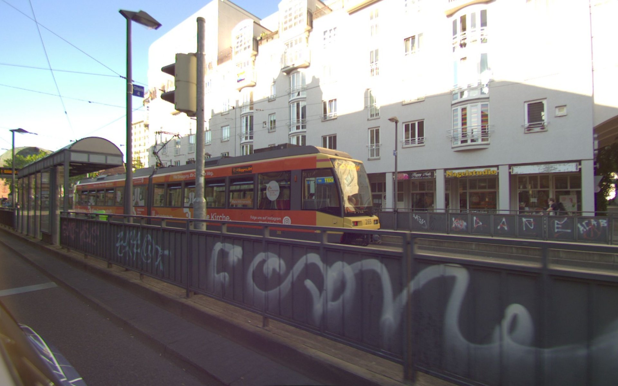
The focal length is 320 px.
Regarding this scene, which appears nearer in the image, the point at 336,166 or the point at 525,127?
the point at 336,166

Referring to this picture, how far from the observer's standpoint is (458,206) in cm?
2136

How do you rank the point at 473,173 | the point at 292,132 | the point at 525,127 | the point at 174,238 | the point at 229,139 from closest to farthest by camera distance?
the point at 174,238 → the point at 525,127 → the point at 473,173 → the point at 292,132 → the point at 229,139

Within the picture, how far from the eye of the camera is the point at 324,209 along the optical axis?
32.3 ft

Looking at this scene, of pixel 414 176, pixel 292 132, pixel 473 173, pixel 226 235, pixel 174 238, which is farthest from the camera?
pixel 292 132

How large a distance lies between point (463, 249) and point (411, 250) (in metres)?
1.50

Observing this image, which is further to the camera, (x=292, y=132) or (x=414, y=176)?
(x=292, y=132)

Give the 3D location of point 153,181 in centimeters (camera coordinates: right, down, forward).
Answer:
(-805, -54, 1714)

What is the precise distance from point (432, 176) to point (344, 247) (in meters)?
11.8

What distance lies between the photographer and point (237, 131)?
3213cm

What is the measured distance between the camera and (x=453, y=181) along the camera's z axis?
21.5m

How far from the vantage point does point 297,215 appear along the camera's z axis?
1012cm

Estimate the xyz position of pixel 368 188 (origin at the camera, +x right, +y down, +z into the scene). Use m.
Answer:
(2.17, -0.12, 10.88)

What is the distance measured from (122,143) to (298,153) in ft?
19.0

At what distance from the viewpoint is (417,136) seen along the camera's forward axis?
24239 mm

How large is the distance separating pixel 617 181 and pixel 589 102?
40.3ft

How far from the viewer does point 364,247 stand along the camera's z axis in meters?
9.88

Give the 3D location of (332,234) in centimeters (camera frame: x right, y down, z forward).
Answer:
(83, 123, 949)

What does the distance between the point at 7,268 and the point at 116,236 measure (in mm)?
4401

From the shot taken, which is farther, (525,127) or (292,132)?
(292,132)

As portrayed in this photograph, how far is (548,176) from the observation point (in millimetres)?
18323

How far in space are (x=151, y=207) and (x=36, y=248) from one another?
26.6ft

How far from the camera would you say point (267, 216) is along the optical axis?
10.9 m
